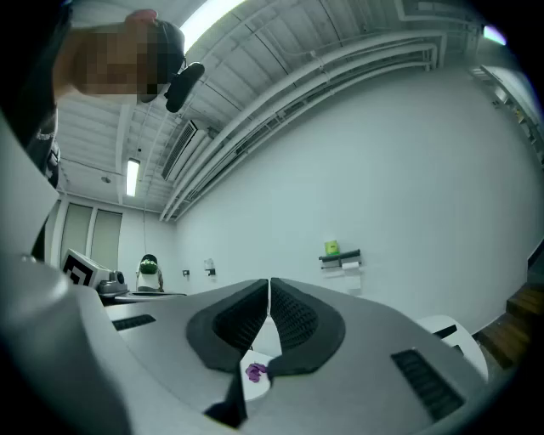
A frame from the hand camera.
How far from the camera would you say the green box @ (331, 247) is?
Options: 1.814 metres | 0.830 metres | 1.227 metres | 2.682 metres
0.830 metres
How far from the camera would you say the toilet paper roll @ (350, 266) is?
Options: 0.733 metres | 0.356 metres | 0.511 metres
0.733 metres
How far from the camera would you say the spot at (354, 254) is?
Options: 0.737 metres | 0.388 metres
0.737 metres
How far from the camera would you say the spot at (167, 179) is?
Options: 1.013 metres | 1.824 metres | 3.285 metres | 5.915 metres
1.824 metres
